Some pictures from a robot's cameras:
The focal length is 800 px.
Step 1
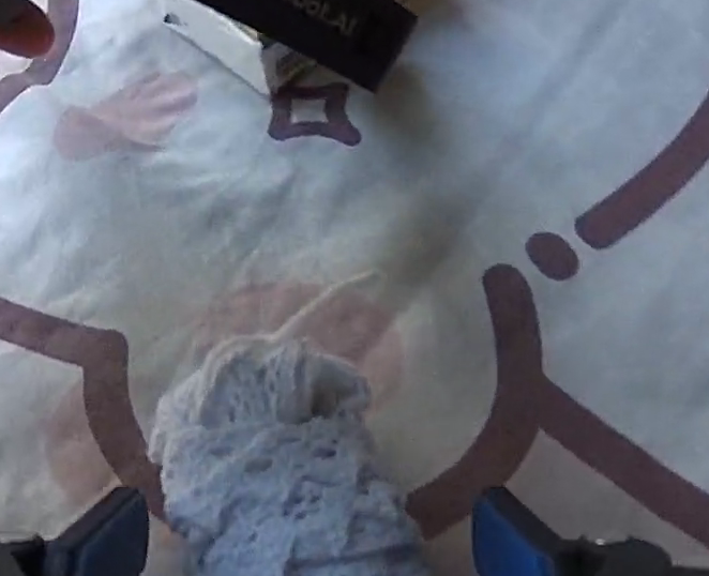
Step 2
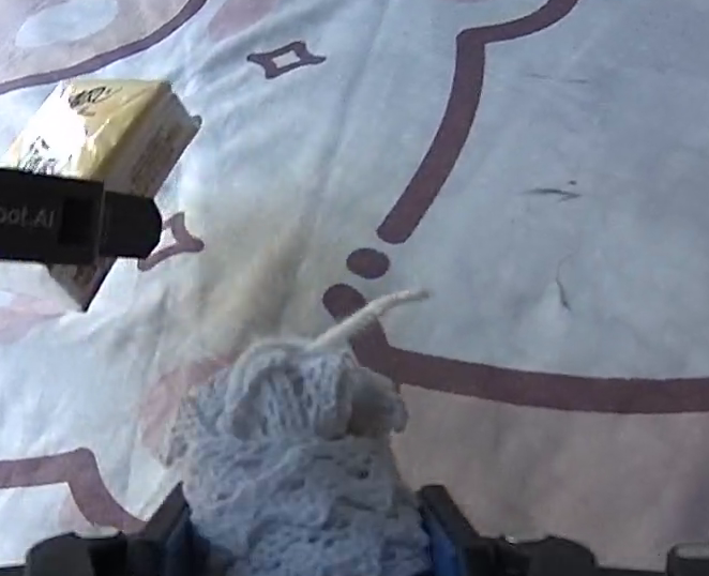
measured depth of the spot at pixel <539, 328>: 24.3cm
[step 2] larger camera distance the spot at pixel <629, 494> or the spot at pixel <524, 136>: The spot at pixel <524, 136>
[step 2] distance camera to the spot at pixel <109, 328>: 27.8cm
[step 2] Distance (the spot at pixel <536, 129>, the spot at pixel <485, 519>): 14.6cm
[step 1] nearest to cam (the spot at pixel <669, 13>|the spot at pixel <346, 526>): The spot at pixel <346, 526>
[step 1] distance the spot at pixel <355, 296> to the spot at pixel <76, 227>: 8.2cm
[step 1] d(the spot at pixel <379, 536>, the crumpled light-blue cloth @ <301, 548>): 1.4cm
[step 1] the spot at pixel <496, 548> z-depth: 11.8cm
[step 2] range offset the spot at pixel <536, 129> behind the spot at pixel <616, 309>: 4.7cm
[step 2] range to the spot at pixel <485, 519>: 21.5cm
